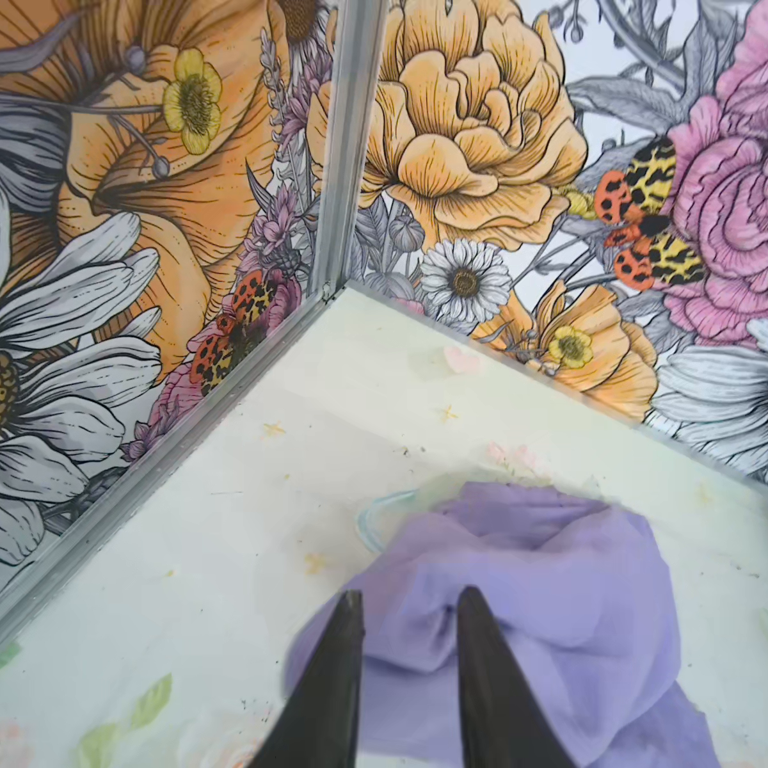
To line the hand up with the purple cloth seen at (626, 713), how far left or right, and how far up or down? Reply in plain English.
Shift 15.1 cm right and 24.7 cm down.
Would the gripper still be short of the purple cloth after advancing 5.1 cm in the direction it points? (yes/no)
yes
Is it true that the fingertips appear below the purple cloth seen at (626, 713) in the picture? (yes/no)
No.
